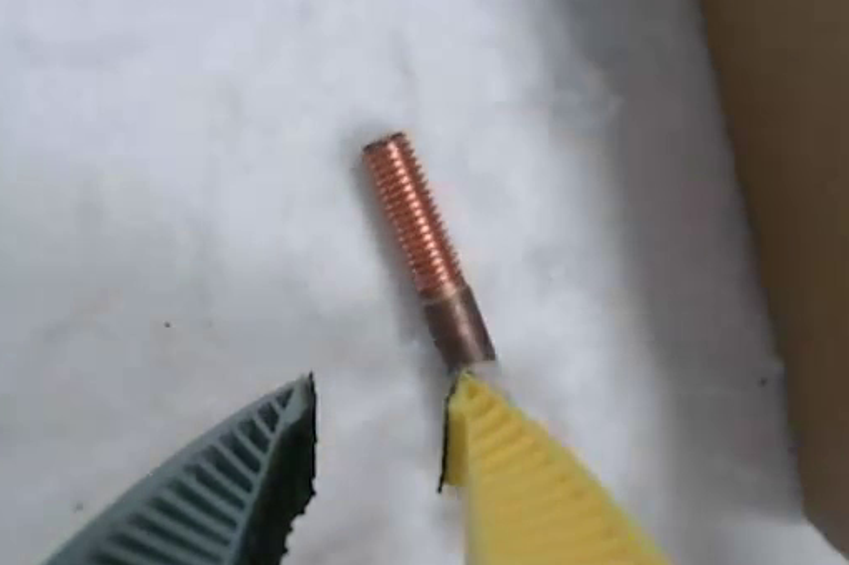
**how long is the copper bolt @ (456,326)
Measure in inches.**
Around 1.7 in, longest side.

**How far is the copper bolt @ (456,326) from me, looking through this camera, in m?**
That's 0.130 m.

